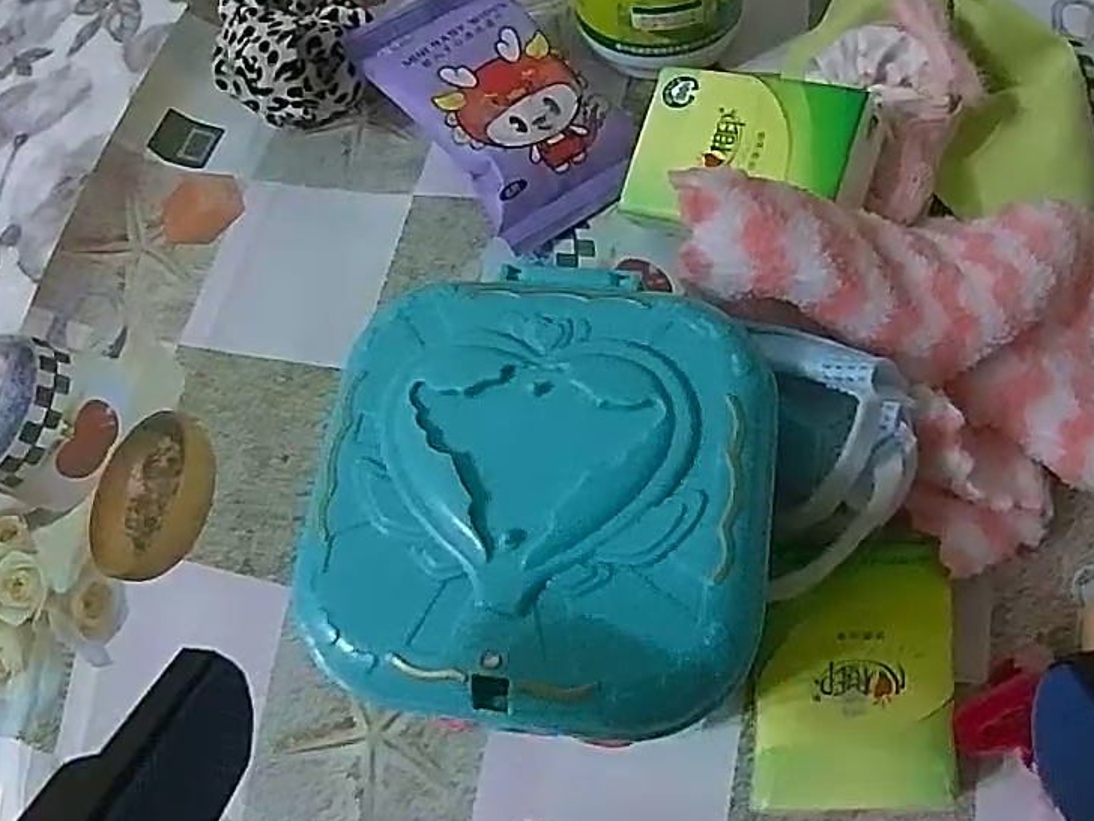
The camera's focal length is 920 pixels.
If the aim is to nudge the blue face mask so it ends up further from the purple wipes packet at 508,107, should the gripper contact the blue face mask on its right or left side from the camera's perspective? left
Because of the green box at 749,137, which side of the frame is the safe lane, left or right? left
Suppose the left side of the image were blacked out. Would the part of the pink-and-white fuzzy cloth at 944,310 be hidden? no
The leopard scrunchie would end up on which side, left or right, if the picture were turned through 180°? right
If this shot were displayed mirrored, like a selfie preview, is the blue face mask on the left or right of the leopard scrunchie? left
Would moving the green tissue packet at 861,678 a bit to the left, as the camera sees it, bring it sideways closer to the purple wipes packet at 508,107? yes
